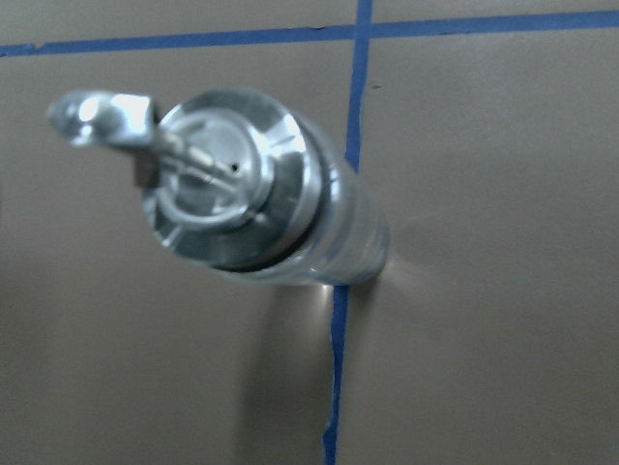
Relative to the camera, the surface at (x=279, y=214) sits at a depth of 4.7 in.
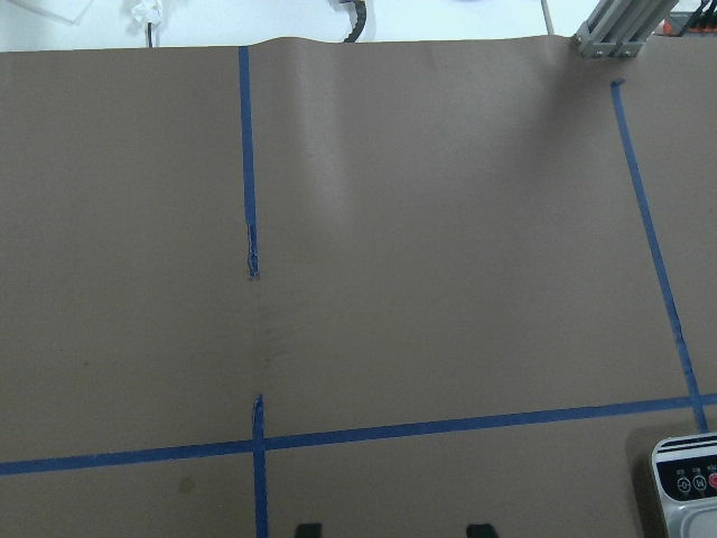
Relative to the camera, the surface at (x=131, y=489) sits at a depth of 16.8 in.
